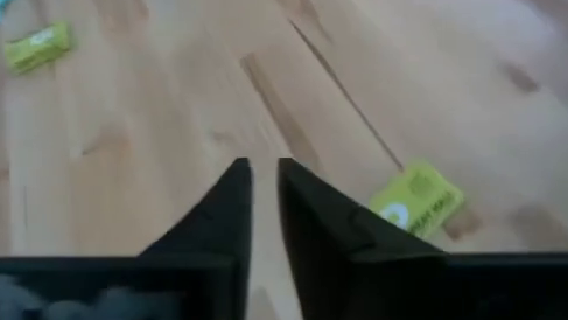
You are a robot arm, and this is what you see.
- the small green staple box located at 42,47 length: 54 mm.
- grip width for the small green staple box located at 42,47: 25 mm.
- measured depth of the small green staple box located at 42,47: 302 mm.
